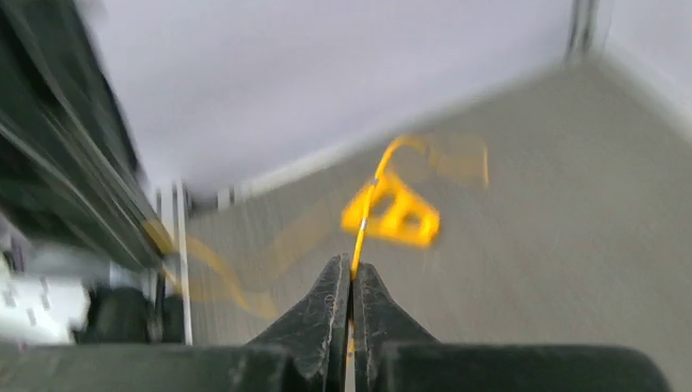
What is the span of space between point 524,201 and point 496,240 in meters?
0.071

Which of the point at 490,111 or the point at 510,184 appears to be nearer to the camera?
the point at 510,184

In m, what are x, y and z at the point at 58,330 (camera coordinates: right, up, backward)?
(-0.281, -0.132, -0.450)

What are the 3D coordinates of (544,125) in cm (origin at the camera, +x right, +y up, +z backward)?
(28.8, 10.2, -66.6)

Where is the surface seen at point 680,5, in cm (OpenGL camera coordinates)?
(42.3, 24.0, -57.6)

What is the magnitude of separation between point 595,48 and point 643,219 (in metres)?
0.344

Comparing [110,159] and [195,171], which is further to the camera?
[195,171]

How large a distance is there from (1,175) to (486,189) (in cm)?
54.7

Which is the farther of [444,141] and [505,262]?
[444,141]

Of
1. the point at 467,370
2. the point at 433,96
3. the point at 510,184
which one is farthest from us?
the point at 433,96

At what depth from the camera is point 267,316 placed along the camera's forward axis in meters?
0.596

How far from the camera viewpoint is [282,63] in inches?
27.23

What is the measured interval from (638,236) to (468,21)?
40.1 cm

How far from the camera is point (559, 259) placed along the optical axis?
0.533 metres

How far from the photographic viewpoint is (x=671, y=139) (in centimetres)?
59.2

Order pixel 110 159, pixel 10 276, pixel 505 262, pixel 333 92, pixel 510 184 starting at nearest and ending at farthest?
pixel 110 159 → pixel 10 276 → pixel 505 262 → pixel 510 184 → pixel 333 92

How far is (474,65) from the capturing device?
0.780m

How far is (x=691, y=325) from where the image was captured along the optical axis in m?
0.449

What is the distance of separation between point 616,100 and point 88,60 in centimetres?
68.7

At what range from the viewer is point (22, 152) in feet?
0.575

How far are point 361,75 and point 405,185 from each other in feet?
0.649

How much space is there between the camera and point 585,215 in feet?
1.832

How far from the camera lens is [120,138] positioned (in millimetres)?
185
